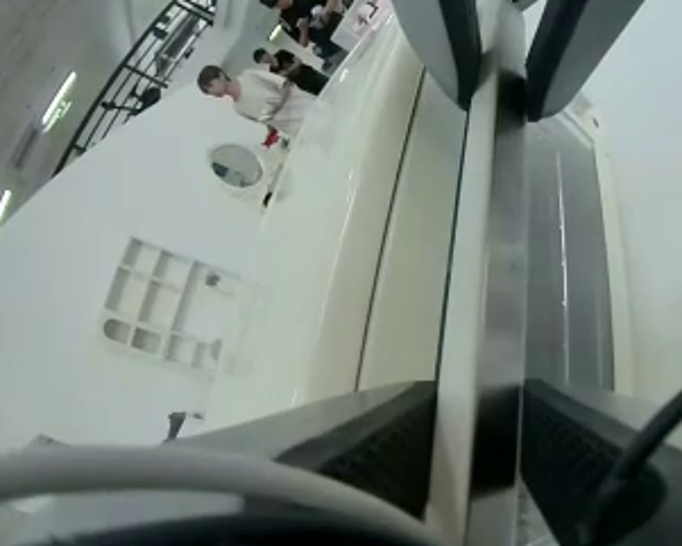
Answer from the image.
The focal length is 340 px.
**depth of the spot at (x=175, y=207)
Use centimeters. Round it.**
about 351 cm

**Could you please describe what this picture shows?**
A tilted view from a gripper shows a long pale surface beside a metal strip, with a white wall, a compartmented white shelf, a round mirror-like object and several people in the background.

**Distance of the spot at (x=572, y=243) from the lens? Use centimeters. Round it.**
about 22 cm

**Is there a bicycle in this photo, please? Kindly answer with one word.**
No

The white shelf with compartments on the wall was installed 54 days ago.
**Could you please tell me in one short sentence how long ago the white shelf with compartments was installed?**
The white shelf was installed 54 days ago.

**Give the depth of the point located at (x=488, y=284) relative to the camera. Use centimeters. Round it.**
about 10 cm

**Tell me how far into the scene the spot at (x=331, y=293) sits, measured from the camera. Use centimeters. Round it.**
about 14 cm

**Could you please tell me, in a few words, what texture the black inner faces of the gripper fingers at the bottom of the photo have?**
Fine ridges

